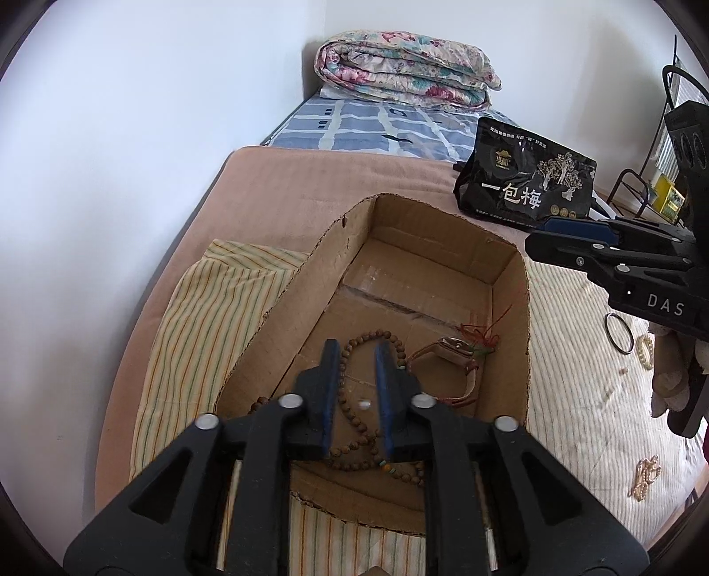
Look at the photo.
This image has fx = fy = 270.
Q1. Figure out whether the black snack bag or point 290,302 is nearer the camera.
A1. point 290,302

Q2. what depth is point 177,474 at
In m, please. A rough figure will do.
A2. 0.04

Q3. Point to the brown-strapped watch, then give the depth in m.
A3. 452,355, 0.20 meters

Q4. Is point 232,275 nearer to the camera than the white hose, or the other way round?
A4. White hose not visible.

